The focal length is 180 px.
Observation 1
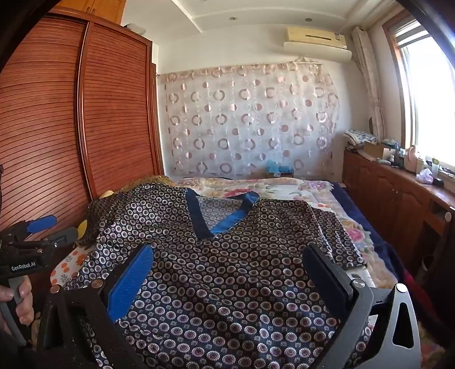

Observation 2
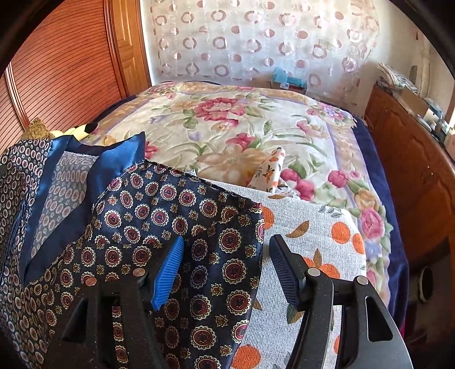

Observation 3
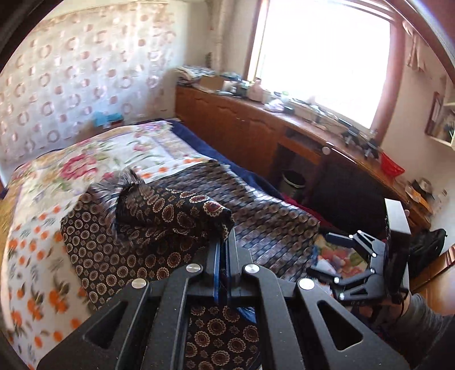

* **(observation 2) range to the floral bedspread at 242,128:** 67.0 centimeters
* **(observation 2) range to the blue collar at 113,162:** 13.3 centimeters
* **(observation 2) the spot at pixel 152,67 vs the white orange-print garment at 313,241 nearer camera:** The white orange-print garment at 313,241
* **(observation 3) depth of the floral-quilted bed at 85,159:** 79.5 centimeters
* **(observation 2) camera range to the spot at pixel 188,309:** 8.6 centimeters
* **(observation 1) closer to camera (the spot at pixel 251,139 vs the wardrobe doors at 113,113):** The wardrobe doors at 113,113
